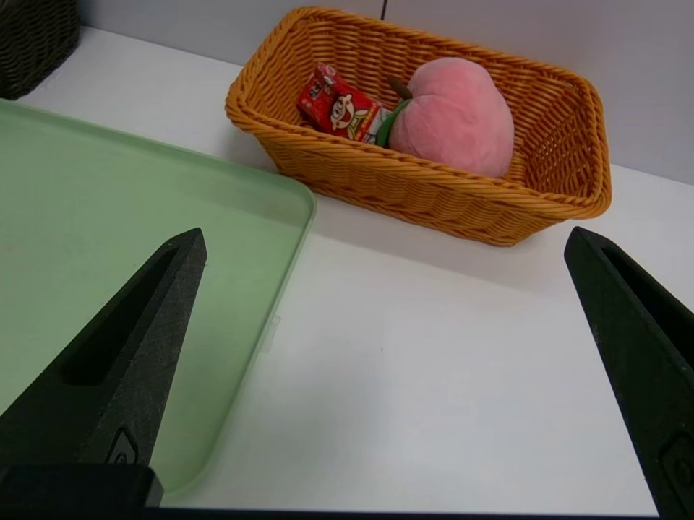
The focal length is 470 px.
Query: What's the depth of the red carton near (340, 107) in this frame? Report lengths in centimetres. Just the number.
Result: 41.0
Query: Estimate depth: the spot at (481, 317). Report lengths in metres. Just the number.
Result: 0.361
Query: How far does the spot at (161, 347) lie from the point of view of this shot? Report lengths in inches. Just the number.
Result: 3.5
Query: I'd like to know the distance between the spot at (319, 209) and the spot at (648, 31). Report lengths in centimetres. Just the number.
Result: 32.5
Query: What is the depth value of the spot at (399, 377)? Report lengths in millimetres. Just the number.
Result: 324
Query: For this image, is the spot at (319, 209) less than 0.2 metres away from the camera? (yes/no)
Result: no
